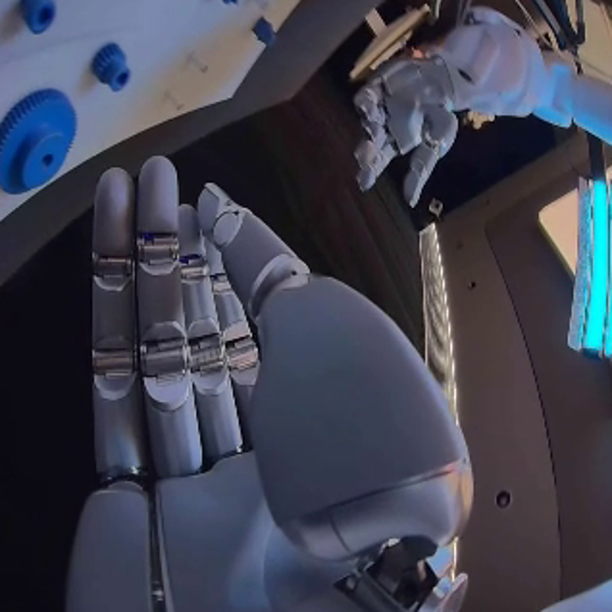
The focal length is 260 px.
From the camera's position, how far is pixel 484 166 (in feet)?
7.954

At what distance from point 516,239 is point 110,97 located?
266.3 centimetres

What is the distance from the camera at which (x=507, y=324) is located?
1.565 m

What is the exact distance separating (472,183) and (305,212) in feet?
8.493

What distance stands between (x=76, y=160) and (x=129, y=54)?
8.6 centimetres

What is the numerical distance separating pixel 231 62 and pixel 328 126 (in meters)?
1.710

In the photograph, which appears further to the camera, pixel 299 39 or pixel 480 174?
pixel 480 174

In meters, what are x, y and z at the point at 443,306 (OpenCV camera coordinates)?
(1.203, 0.012, 2.103)

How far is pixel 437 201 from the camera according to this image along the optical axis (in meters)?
2.829

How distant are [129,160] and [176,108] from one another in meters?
0.074

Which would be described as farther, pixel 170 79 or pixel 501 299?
pixel 501 299

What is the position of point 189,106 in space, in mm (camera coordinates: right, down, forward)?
(-139, -195, 260)

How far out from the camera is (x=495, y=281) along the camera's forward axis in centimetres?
182.7

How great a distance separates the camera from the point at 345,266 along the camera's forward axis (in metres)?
1.254

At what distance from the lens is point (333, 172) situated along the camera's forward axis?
1.510 meters

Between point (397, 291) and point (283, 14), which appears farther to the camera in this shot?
point (397, 291)

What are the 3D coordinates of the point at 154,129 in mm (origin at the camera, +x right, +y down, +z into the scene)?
(-172, -163, 241)

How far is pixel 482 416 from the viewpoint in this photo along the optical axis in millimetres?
1374

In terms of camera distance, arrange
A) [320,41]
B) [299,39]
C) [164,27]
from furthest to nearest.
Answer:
[320,41], [299,39], [164,27]

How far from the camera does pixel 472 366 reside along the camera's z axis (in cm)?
161.6

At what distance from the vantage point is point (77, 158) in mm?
149

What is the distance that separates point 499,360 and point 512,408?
1.019 ft

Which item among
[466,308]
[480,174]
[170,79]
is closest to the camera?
[170,79]
